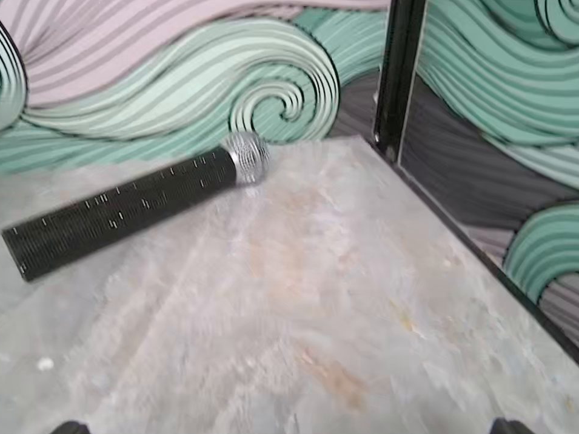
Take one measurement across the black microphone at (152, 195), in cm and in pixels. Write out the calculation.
Actual span ~ 22.6 cm
Opposite edges: (12, 257), (265, 147)
Span in the image = sqrt((265 - 12)**2 + (257 - 147)**2) = 276 px
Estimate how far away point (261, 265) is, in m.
0.308
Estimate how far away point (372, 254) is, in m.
0.324
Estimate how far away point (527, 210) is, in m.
0.365
